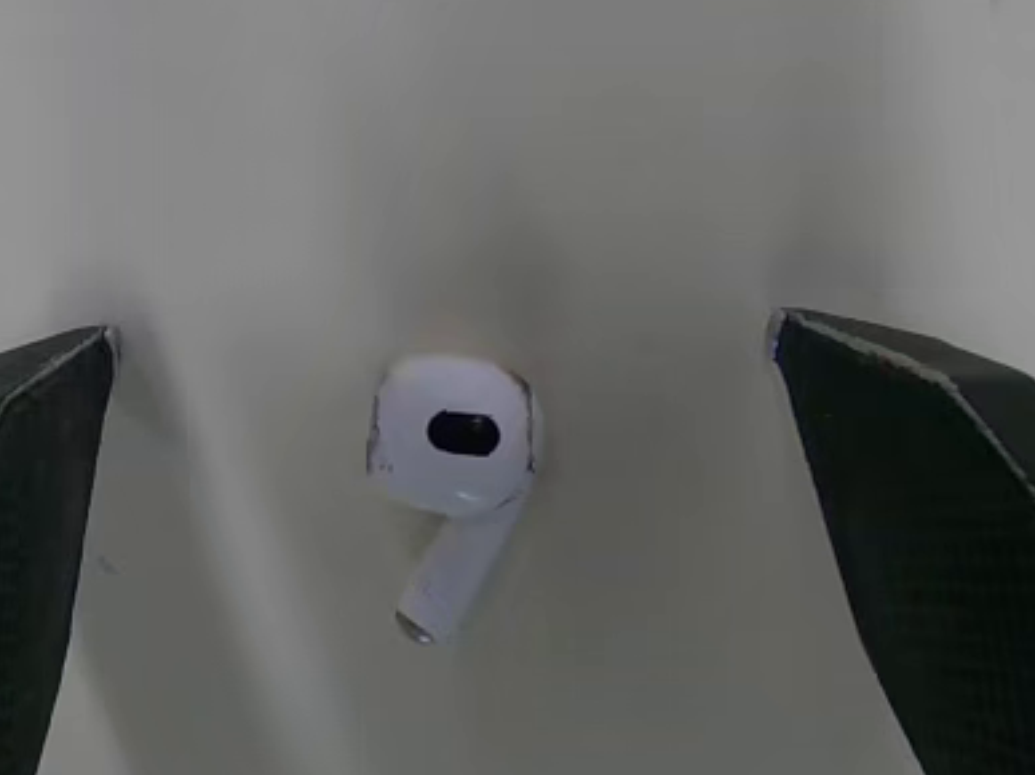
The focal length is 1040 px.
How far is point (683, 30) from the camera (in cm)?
9.5
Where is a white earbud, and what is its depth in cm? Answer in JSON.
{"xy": [458, 426], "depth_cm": 9.9}
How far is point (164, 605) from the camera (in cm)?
11.1
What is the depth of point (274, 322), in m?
0.104
